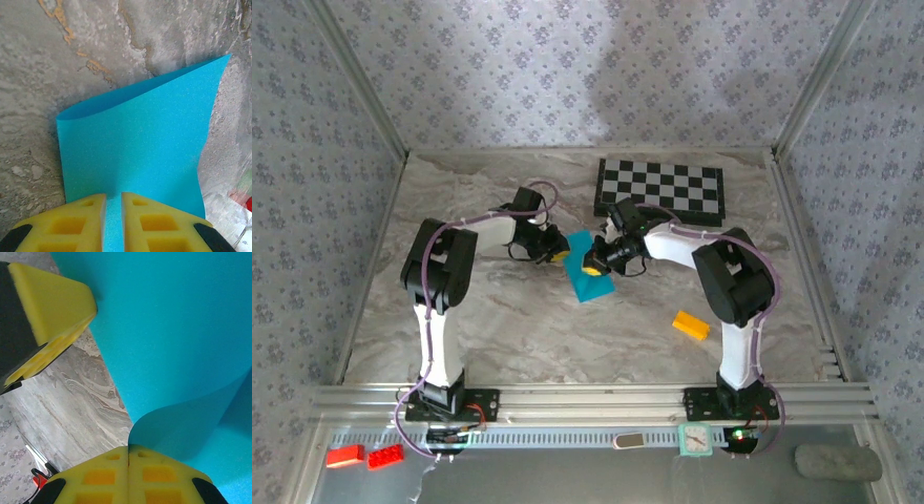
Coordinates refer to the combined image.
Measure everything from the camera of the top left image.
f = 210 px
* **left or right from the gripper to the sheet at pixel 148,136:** Right.
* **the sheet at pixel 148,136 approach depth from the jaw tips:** 1.2cm.
